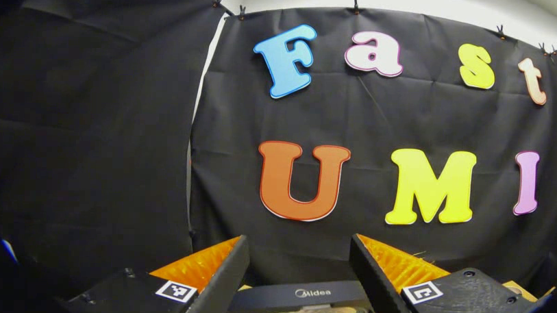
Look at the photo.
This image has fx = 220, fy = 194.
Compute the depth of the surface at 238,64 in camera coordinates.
It's roughly 789 mm from the lens.
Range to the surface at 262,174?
Somewhere near 701 mm.
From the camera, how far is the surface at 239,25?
It's about 814 mm away.
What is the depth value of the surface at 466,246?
Approximately 479 mm.
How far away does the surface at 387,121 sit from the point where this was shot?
Depth: 630 mm.
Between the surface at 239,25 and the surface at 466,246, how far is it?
roughly 1370 mm
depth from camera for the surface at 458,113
The surface at 458,113 sits about 542 mm away.
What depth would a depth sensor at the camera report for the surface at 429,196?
It's about 559 mm away.
